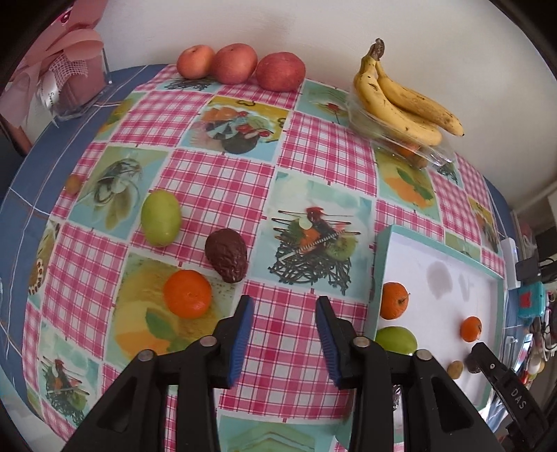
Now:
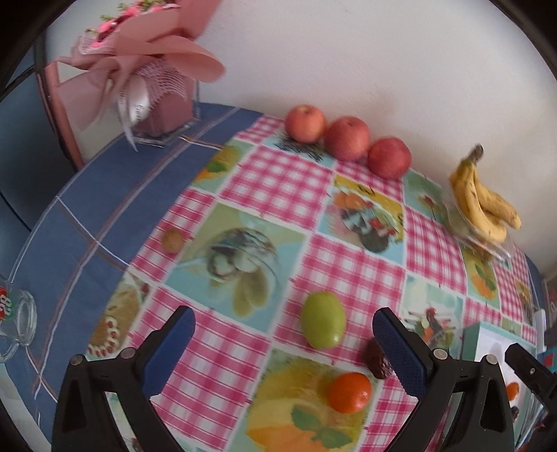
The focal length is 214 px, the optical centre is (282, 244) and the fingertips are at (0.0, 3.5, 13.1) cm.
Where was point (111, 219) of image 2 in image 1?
[42, 185]
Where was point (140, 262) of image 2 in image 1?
[56, 209]
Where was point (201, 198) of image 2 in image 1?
[97, 147]
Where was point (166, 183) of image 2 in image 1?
[77, 145]
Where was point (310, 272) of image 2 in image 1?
[166, 182]
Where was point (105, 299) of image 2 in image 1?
[36, 247]
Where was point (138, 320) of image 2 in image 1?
[52, 253]
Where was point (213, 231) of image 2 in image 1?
[101, 169]
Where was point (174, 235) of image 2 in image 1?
[77, 181]
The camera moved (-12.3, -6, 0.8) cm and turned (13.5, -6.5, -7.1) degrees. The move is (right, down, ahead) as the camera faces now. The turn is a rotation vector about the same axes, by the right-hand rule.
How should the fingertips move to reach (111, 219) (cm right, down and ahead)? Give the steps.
In image 1: (42, 185)
Lens distortion: too large to triangulate
Depth ~ 21.5 cm
Right of the camera ~ -22.5 cm
Down from the camera ~ -3.4 cm
Offset = (right, down, depth) - fingertips = (-22.5, -3.4, 21.5) - (0.0, 3.5, 13.1) = (-22.5, -6.9, 8.4) cm
Between the fingers? no
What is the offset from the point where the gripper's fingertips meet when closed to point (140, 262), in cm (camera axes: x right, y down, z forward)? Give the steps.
In image 1: (56, 209)
Lens distortion: too large to triangulate
Depth ~ 19.5 cm
Right of the camera ~ -15.3 cm
Down from the camera ~ 1.9 cm
Offset = (right, down, depth) - fingertips = (-15.3, 1.9, 19.5) - (0.0, 3.5, 13.1) = (-15.3, -1.6, 6.4) cm
Between the fingers? no
